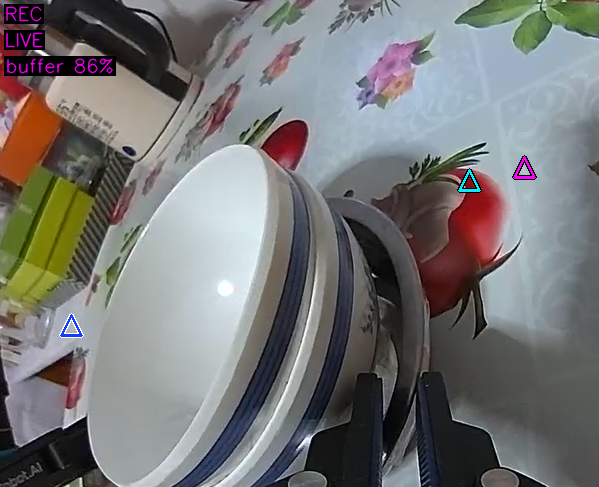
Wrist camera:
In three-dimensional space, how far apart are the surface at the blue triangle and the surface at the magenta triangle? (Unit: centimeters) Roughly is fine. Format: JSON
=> {"result_cm": 67}
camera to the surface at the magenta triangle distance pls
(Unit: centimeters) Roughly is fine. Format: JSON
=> {"result_cm": 17}
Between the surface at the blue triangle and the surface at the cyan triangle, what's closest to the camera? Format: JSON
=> {"result": "surface at the cyan triangle"}
